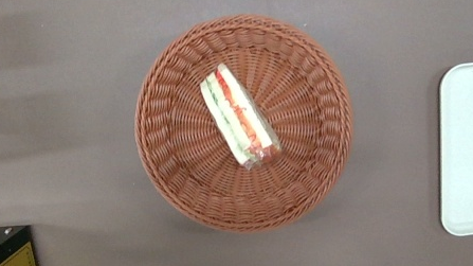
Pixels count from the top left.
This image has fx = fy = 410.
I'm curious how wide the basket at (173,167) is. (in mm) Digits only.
291
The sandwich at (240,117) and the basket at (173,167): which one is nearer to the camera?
sandwich
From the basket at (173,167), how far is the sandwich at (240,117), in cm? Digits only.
14.7
